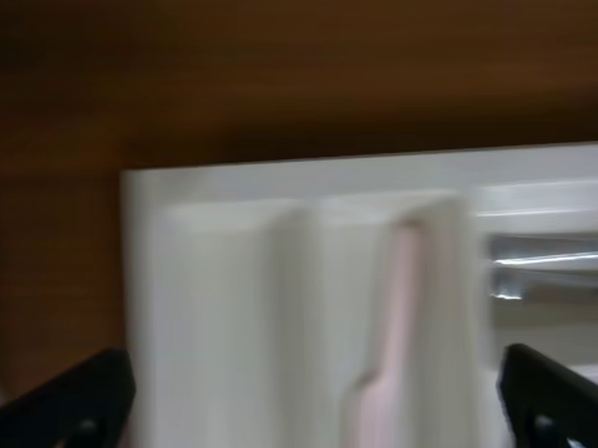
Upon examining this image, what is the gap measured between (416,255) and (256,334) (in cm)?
11.2

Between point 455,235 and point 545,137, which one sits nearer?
point 455,235

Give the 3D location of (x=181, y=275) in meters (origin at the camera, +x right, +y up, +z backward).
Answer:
(-0.066, -0.029, -0.231)

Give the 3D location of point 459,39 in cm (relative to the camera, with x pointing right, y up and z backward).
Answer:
(10.9, 12.6, -26.8)

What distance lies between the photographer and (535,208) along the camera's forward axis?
0.797ft

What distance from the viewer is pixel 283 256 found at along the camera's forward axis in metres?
0.255

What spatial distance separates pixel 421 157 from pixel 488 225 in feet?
0.245

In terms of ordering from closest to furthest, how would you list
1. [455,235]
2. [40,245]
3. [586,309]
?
[455,235] < [586,309] < [40,245]

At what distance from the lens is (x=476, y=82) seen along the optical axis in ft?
0.869

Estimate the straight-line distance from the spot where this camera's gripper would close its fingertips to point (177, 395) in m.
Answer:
0.147

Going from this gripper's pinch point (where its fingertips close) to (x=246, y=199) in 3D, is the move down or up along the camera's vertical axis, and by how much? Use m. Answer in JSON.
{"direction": "up", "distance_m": 0.047}

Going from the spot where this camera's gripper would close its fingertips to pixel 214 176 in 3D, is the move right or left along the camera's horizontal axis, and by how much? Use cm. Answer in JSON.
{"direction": "left", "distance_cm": 4.9}

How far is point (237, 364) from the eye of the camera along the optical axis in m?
0.256

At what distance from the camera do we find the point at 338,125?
26.8cm

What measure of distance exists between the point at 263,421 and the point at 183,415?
5.6 cm

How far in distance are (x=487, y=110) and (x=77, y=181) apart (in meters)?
0.277

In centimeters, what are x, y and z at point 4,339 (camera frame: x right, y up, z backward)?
(-19.1, -7.5, -26.9)

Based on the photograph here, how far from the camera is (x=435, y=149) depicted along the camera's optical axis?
10.32 inches

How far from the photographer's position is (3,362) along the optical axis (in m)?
0.268

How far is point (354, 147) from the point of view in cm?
26.6

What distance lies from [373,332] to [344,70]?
174 mm

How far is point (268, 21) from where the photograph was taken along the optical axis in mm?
278

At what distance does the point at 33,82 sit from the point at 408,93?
0.255 meters

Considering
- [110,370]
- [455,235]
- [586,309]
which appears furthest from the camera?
[586,309]

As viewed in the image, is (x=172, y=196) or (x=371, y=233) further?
(x=371, y=233)

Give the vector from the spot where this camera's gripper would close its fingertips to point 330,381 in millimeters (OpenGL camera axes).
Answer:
(16, -63, -153)

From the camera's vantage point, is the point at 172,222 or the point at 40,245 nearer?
the point at 172,222
